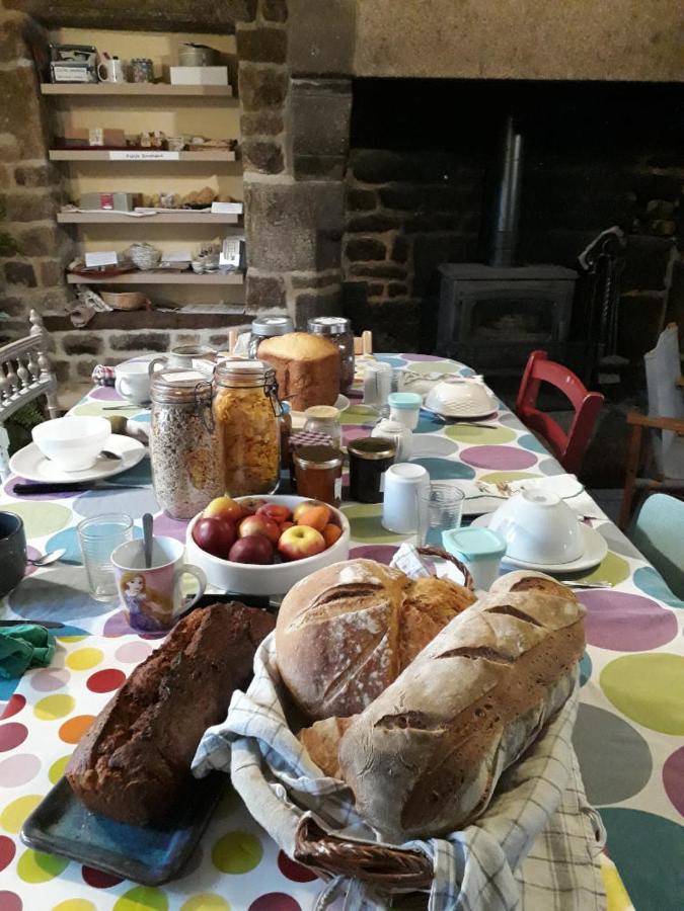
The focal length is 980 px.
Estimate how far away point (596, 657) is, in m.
1.125
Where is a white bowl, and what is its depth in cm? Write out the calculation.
Position in the image: (267, 573)
Edges: (192, 563), (348, 545)
Apparent size = √((348 - 192)² + (563 - 545)²) = 157 px
True size ≈ 19.2 cm
Distance = focal length × true size / apparent size = 980 × 19.2 / 157 = 119.8 cm
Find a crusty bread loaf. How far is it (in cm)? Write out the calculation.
Position in the image: (464, 711)
Edges: (369, 822), (567, 589)
Apparent size = √((567 - 369)² + (822 - 589)²) = 306 px
True size ≈ 26.0 cm
Distance = focal length × true size / apparent size = 980 × 26.0 / 306 = 83.3 cm
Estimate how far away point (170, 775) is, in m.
0.902
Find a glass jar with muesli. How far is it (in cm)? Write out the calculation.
Position in the image: (184, 443)
Edges: (178, 369), (190, 517)
Apparent size = √((190 - 178)² + (517 - 369)²) = 148 px
True size ≈ 21.0 cm
Distance = focal length × true size / apparent size = 980 × 21.0 / 148 = 139.1 cm
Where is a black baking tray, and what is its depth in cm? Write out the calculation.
Position in the image: (123, 837)
Edges: (21, 837), (204, 829)
Apparent size = √((204 - 21)² + (837 - 829)²) = 183 px
True size ≈ 16.3 cm
Distance = focal length × true size / apparent size = 980 × 16.3 / 183 = 87.3 cm
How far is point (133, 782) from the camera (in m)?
0.877
